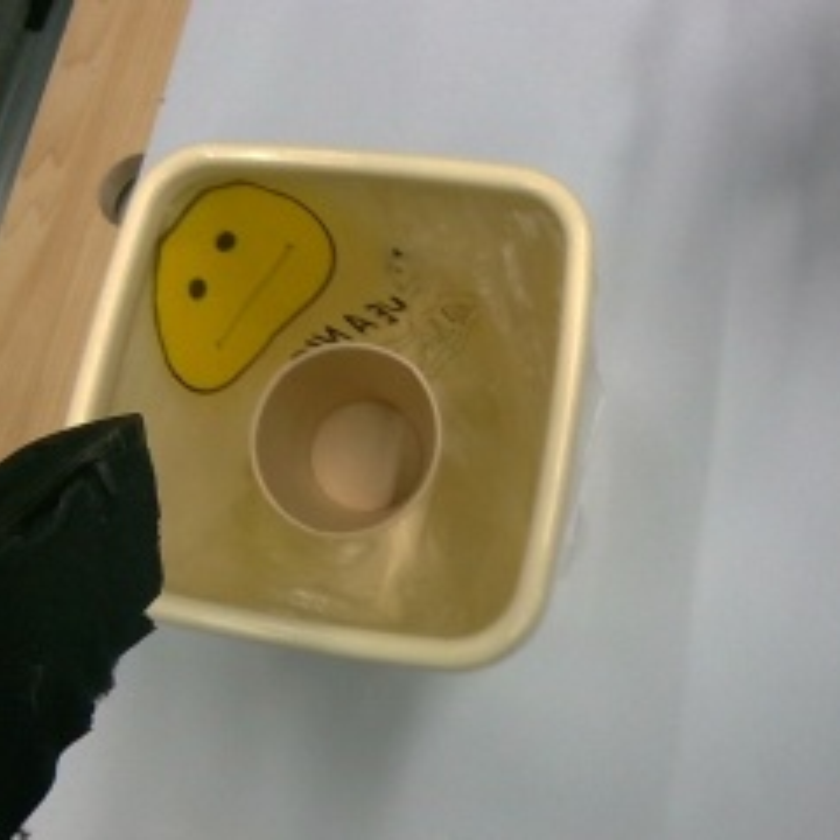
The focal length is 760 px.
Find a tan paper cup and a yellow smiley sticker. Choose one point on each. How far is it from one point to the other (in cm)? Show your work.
Tan paper cup: pixel (348, 428), depth ≈ 35.6 cm
Yellow smiley sticker: pixel (243, 267), depth ≈ 29.5 cm
Offset in the image plane ≈ 7.1 cm
Depth offset = 35.6 − 29.5 = 6.1 cm
Total distance = √(offset in the image plane² + depth offset²) = √(7.1² + 6.1²) = 9.4 cm
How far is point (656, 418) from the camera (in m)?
0.36
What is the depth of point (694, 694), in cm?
33.2
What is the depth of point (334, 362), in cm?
30.3
